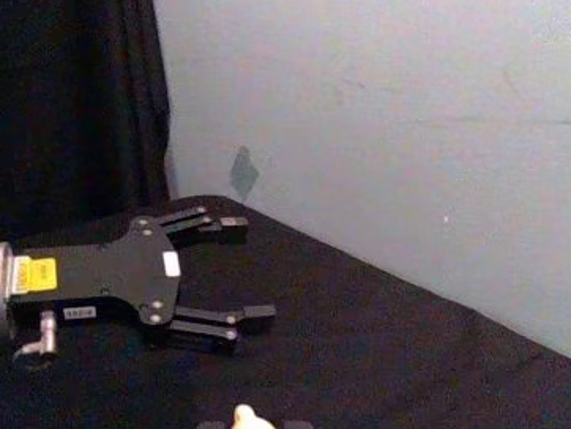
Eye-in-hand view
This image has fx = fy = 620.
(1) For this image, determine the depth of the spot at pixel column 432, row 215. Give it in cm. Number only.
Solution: 58.1
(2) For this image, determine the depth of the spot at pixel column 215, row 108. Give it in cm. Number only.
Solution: 84.6
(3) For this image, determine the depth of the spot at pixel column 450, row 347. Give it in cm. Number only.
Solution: 50.5
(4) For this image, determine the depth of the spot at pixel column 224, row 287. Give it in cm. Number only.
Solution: 61.9
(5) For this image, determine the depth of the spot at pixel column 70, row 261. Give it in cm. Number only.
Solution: 35.4
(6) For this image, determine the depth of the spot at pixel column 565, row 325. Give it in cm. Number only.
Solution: 49.9
